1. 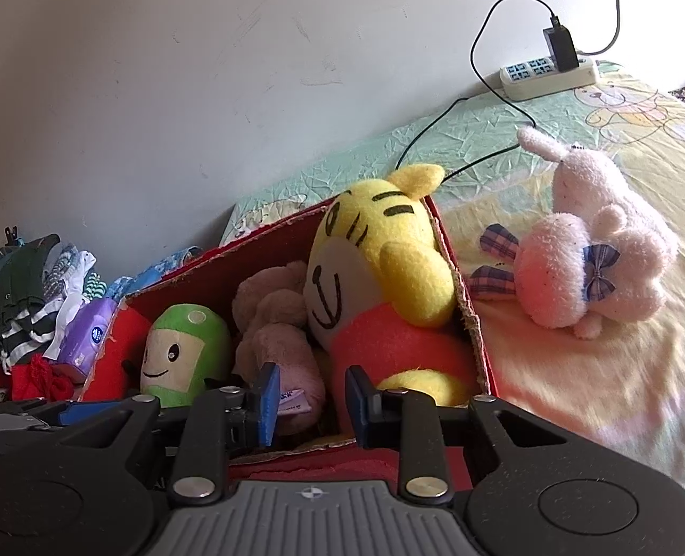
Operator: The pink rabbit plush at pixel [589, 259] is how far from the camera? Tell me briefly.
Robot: 23.4 cm or so.
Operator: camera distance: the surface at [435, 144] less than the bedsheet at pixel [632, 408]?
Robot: Nope.
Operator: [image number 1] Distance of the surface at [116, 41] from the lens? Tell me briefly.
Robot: 51.8 cm or so.
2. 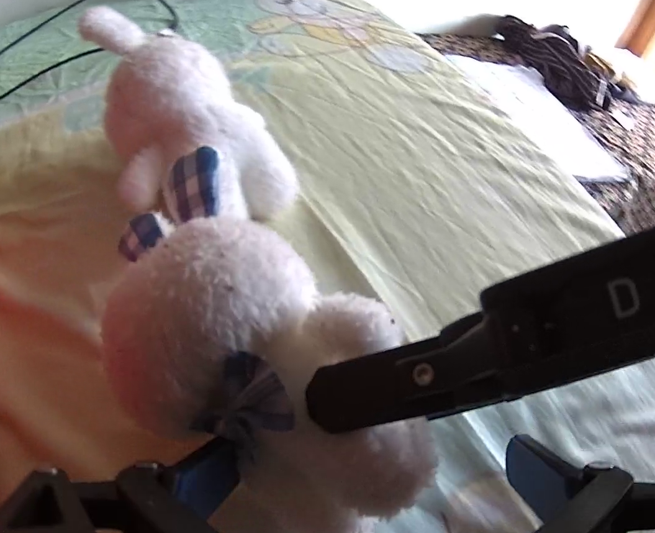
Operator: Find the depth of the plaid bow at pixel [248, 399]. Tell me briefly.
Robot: 11.9 cm or so.
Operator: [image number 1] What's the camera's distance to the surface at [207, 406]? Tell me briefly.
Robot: Close to 8.5 cm.
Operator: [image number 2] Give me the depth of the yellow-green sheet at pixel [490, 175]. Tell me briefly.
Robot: 30.3 cm from the camera.
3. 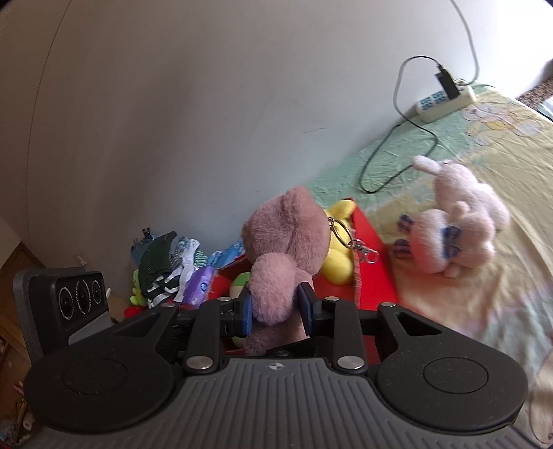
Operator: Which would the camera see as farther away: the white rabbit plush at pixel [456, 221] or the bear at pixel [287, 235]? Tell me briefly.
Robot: The white rabbit plush is further.
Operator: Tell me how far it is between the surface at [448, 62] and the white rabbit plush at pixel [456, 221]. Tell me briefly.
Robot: Roughly 54.5 cm in a straight line.
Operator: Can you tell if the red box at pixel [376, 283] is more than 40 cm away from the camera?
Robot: Nope.
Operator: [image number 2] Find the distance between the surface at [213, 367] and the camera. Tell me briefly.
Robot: Depth: 11.8 cm.
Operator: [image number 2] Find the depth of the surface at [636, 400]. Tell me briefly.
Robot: Maybe 20.2 cm.
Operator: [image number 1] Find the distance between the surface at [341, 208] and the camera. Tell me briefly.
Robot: 22.1 cm or so.
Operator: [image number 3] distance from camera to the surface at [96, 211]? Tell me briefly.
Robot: I'd estimate 106.8 cm.
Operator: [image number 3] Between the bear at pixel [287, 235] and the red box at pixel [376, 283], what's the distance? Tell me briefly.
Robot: Estimated: 17.6 cm.
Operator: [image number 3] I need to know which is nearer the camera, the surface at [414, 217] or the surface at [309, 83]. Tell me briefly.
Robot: The surface at [414, 217] is closer.
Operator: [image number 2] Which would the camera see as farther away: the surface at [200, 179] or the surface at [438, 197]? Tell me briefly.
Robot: The surface at [438, 197] is the more distant one.
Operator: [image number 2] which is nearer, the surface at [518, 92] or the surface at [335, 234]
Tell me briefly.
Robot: The closer one is the surface at [335, 234].
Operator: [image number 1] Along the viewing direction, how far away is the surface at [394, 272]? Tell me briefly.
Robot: I'd say 17.9 cm.
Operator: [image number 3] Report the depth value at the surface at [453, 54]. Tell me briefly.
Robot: The surface at [453, 54] sits about 45.7 cm away.
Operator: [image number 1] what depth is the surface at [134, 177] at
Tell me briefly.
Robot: It's roughly 69.8 cm from the lens.
